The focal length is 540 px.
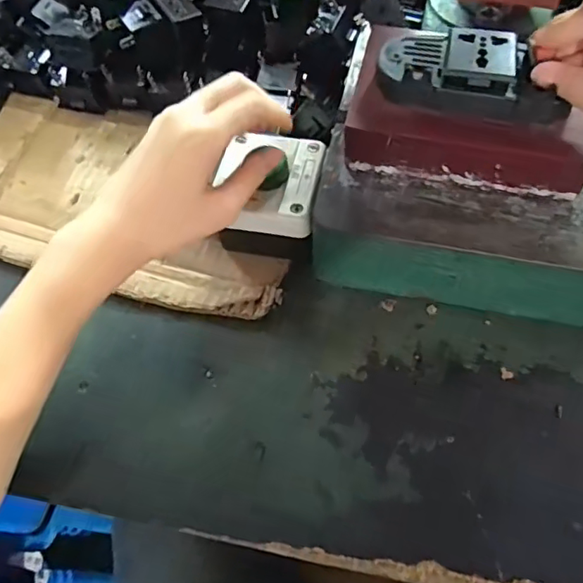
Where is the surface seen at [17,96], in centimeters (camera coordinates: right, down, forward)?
(-22.5, -16.1, 45.4)

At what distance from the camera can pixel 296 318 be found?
360mm

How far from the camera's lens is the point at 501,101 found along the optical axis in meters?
0.291

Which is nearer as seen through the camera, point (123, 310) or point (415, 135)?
point (415, 135)

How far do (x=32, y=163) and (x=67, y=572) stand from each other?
598mm

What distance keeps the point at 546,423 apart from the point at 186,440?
0.218 m

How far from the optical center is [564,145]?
294 millimetres

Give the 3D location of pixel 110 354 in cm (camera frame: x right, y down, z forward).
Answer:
(-11.6, 4.0, 35.7)

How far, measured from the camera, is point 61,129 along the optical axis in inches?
17.29

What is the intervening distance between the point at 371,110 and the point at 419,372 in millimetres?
165

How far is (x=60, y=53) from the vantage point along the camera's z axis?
0.425m

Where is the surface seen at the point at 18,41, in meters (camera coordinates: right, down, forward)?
(-0.226, -0.209, 0.455)

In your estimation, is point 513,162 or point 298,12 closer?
point 513,162

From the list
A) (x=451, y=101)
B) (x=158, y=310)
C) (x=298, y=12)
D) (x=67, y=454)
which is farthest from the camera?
(x=298, y=12)

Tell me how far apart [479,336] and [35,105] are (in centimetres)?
39.3

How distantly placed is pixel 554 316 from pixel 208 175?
0.236 meters

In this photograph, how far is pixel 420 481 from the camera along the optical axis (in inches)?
12.26

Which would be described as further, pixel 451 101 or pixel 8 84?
pixel 8 84

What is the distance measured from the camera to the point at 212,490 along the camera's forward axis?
317mm

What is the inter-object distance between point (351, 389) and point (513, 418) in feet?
0.332

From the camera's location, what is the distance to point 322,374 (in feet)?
1.129

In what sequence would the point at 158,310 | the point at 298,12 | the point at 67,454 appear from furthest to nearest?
1. the point at 298,12
2. the point at 158,310
3. the point at 67,454

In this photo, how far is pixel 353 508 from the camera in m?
0.306
